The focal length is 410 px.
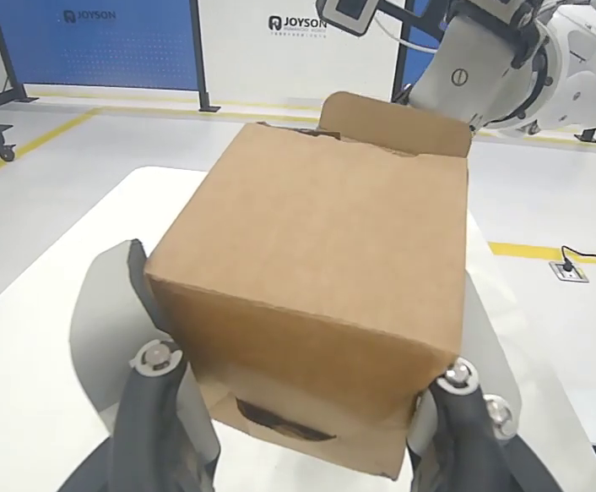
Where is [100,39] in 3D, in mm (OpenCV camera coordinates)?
(-1451, -1518, 3048)

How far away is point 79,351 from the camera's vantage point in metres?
0.087

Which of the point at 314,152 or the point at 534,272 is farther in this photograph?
the point at 534,272

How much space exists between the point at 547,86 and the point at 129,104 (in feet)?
11.559

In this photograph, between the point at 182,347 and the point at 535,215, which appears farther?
the point at 535,215

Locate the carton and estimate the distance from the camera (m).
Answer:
(318, 259), 0.098 m

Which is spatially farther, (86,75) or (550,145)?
(86,75)

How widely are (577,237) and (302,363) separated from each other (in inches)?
83.66

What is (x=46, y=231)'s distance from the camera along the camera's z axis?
1.705m

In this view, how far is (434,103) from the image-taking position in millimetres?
226

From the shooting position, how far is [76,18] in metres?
2.982

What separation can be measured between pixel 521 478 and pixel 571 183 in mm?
2715

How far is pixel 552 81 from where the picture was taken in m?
0.273

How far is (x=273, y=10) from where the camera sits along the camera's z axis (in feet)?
9.227

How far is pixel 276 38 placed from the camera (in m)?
2.909

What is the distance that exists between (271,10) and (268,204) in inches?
123.40

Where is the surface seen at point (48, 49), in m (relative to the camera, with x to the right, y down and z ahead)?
(-1.898, -1.494, 3.132)

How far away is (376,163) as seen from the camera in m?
0.129
